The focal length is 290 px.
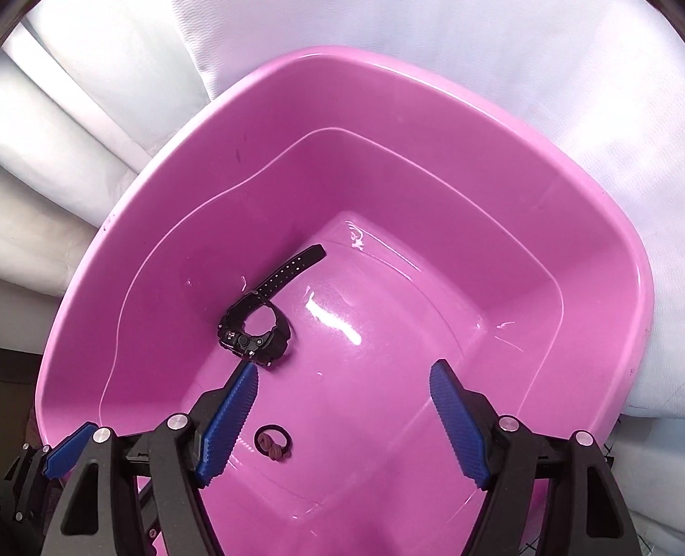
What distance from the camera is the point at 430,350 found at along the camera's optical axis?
9.99 inches

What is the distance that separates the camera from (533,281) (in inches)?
6.23

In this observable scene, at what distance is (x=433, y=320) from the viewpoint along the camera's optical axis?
0.855 ft

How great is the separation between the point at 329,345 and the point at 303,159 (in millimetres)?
169

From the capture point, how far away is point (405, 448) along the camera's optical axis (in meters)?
0.217

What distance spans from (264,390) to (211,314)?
0.303 feet

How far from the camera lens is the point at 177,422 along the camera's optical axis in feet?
0.222

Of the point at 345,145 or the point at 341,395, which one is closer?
the point at 345,145

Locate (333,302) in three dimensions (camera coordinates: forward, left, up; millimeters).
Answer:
(278, 9, -24)

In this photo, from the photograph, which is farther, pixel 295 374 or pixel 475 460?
pixel 295 374

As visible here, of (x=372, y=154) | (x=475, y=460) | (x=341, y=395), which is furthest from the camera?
(x=341, y=395)

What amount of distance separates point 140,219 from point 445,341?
264 millimetres

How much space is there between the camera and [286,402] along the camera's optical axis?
0.257 meters

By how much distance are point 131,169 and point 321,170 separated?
311 mm

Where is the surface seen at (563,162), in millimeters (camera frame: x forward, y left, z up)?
(93, -100, 55)

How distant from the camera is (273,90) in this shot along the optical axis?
143 millimetres

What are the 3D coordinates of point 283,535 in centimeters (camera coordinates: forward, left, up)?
(18.7, 5.9, -24.9)

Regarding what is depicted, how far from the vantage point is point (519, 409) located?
0.391 ft

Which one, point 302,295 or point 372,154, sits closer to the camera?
point 372,154

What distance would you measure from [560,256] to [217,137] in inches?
8.16

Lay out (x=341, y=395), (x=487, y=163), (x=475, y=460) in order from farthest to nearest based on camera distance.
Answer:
1. (x=341, y=395)
2. (x=487, y=163)
3. (x=475, y=460)

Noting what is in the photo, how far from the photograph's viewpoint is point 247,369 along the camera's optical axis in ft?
0.328

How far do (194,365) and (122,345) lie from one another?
10.4cm
